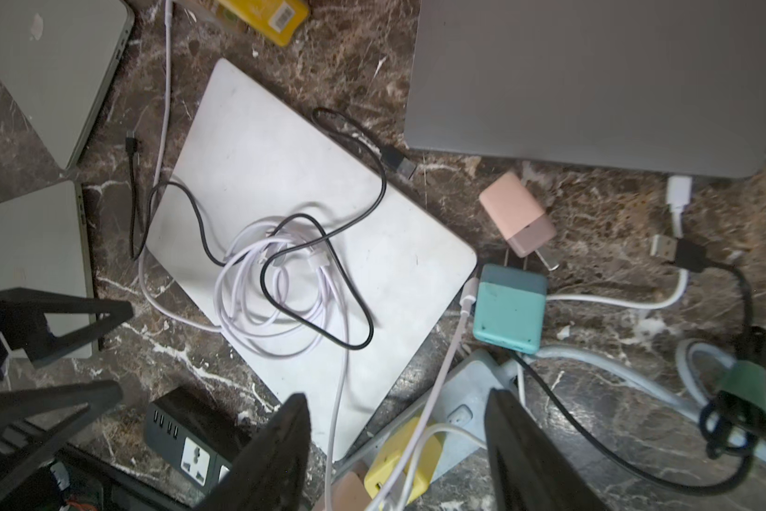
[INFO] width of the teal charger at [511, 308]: 4.1cm
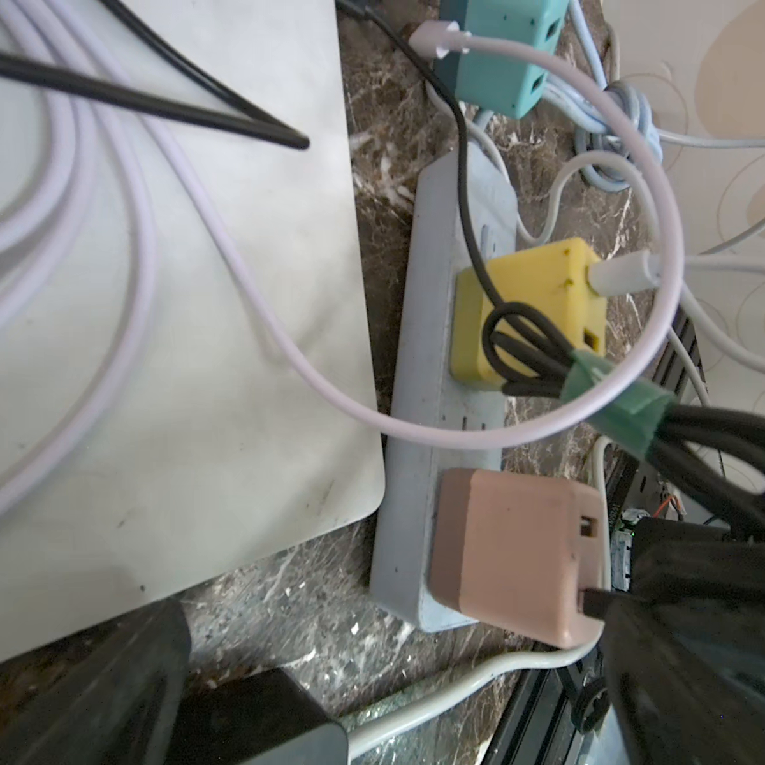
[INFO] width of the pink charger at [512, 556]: 5.3cm
